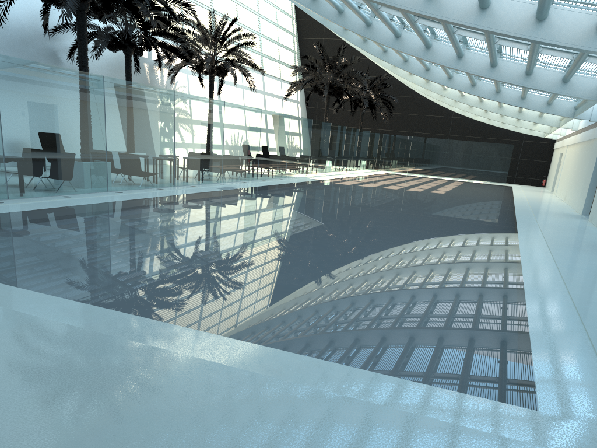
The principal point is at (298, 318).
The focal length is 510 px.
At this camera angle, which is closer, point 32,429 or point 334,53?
point 32,429

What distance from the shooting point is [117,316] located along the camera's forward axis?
15.2 ft

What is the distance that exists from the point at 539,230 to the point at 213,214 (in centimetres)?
832

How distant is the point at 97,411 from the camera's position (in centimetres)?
300

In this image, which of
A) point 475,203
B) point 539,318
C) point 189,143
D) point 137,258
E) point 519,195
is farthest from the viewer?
point 519,195

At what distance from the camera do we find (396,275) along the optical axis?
281 inches

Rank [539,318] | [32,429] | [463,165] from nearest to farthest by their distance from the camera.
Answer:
[32,429], [539,318], [463,165]

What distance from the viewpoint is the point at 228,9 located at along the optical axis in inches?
1172

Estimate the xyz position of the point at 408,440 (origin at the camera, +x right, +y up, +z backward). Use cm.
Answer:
(65, -72, -299)

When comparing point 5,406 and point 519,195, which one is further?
point 519,195

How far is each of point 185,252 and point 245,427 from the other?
479 centimetres

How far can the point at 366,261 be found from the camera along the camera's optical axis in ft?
25.7

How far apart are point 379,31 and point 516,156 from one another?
25456 mm

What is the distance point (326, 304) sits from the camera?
553 cm

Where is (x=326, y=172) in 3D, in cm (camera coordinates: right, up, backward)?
(151, 795, -2775)

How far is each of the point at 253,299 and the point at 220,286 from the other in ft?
1.92

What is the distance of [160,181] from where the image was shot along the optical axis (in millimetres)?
14522

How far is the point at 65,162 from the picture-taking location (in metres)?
11.3

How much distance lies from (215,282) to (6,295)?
215 centimetres

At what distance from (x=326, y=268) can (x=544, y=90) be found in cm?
1068

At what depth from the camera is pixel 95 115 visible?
11.8 meters

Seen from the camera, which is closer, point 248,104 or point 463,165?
point 248,104

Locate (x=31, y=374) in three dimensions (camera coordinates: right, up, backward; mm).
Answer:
(-1764, -371, -3361)
